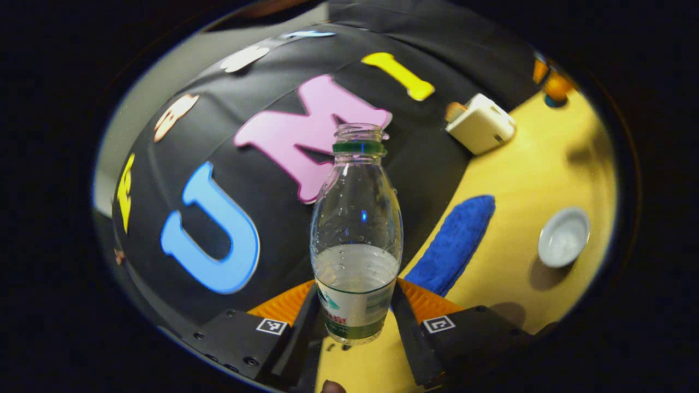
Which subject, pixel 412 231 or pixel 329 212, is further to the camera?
pixel 412 231

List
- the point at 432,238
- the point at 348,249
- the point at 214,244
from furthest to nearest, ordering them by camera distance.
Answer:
the point at 432,238, the point at 214,244, the point at 348,249

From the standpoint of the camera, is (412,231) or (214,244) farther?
(412,231)

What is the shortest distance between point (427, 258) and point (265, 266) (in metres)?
0.373

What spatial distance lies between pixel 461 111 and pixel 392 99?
228 mm

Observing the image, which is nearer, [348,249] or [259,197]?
[348,249]

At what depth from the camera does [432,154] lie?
471 millimetres

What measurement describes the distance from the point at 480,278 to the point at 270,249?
42.3 cm

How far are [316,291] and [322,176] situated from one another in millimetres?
296

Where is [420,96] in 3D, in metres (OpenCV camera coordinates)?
(0.248, -0.408, 0.478)

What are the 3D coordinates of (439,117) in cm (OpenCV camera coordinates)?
(30.9, -32.0, 48.6)

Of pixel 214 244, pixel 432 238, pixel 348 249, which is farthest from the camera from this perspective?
pixel 432 238

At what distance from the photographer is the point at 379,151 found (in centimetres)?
9.6

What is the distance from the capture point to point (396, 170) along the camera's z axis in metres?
0.437

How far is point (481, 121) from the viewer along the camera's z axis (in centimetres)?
35.2

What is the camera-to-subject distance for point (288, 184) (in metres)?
0.366

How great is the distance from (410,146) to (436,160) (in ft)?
0.319

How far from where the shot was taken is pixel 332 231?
0.097m

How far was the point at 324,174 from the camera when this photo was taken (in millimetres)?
379

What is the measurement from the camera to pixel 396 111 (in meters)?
0.460

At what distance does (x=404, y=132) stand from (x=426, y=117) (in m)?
0.135

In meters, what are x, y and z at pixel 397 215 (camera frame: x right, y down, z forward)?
(0.029, 0.012, 0.103)

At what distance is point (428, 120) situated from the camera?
0.492 m
